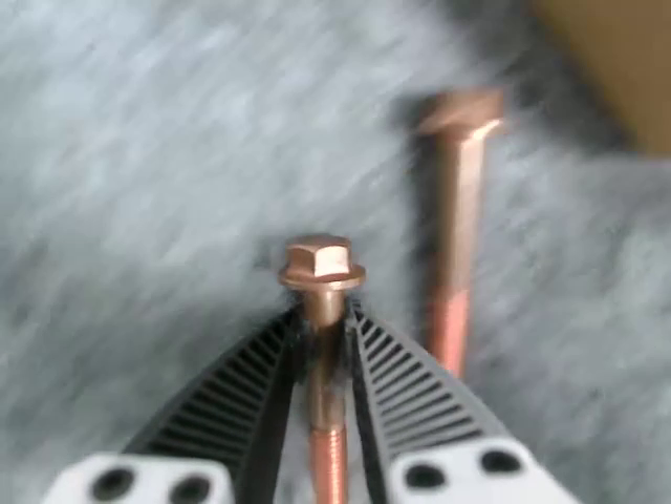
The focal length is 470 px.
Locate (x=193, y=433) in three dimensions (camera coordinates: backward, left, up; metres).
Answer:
(-0.087, 0.026, -0.033)

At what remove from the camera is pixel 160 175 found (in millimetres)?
119

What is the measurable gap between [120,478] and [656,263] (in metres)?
0.128

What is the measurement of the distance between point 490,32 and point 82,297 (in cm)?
12.2

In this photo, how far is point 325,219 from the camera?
119 mm

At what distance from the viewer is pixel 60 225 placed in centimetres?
12.2

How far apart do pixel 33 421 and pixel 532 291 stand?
5.59 inches

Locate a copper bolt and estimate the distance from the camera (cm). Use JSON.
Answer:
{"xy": [322, 264], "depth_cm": 11.1}

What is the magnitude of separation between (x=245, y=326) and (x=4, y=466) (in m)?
0.086

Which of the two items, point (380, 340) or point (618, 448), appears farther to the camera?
point (618, 448)

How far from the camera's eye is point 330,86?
11.3 centimetres

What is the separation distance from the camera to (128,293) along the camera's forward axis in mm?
125

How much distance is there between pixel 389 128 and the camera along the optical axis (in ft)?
0.376

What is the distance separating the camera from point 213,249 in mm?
122

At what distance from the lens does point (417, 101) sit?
113 millimetres

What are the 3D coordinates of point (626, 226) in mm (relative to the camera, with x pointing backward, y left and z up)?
(-118, -72, 7)
